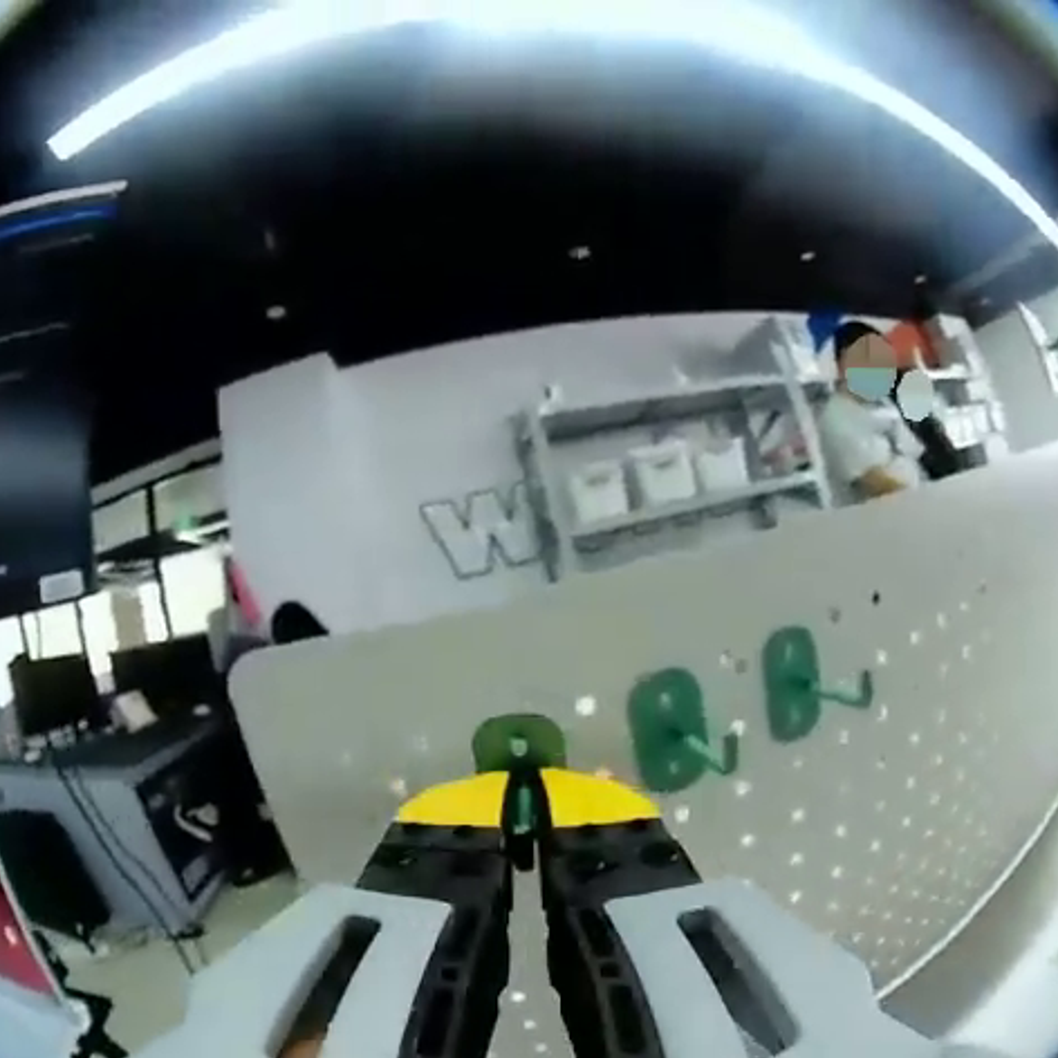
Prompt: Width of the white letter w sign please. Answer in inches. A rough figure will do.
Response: It measures about 20 inches.

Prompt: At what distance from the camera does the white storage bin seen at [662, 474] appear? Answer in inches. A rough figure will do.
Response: Roughly 83 inches.

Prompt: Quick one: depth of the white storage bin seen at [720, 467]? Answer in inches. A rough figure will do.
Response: About 88 inches.

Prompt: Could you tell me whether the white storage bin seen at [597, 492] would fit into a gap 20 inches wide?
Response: Yep

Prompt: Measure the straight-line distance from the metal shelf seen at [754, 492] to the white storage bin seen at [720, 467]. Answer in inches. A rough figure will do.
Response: roughly 9 inches

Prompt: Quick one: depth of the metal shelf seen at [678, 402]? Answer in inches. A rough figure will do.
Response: Roughly 92 inches from the viewpoint.

